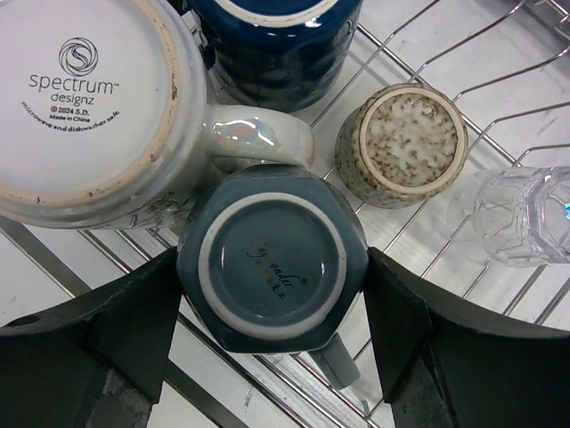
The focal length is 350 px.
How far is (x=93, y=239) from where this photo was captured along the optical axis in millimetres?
242

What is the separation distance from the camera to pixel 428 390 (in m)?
0.083

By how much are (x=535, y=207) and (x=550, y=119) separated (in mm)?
150

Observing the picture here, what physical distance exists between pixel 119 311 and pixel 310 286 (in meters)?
0.057

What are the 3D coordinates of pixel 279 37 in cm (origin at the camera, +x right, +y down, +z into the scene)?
(-0.5, -7.5, 14.4)

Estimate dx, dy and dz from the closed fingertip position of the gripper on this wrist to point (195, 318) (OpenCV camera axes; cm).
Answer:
(-5.8, 4.6, 9.2)

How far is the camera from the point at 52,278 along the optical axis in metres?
0.240

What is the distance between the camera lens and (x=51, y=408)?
2.84 inches

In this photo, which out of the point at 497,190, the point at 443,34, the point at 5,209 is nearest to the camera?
the point at 5,209

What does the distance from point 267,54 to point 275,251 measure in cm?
9.4

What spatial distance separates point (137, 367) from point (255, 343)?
0.124 feet

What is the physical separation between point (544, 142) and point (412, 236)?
0.414 feet

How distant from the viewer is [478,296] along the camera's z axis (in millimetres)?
250

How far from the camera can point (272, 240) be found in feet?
0.363

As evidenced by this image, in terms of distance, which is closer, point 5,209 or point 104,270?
point 5,209

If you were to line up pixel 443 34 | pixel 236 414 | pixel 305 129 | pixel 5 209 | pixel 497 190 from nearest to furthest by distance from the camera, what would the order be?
pixel 5 209, pixel 305 129, pixel 497 190, pixel 236 414, pixel 443 34

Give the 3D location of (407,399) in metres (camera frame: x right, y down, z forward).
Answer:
(0.034, 0.052, 0.099)

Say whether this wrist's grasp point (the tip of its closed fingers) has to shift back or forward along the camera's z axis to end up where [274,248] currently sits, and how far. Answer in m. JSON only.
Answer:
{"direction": "back", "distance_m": 0.037}

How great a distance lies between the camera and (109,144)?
10.5cm

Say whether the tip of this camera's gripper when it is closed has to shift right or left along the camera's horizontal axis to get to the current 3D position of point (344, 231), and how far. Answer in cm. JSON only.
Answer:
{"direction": "right", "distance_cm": 2.5}

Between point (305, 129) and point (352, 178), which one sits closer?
point (305, 129)

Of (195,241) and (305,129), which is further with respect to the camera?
(305,129)

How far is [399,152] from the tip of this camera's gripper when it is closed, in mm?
98

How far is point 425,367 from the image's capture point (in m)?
0.085

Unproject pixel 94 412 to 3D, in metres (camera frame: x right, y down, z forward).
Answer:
(-0.050, 0.050, 0.087)

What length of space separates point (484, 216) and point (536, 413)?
0.157 metres

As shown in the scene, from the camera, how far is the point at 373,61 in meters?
0.259
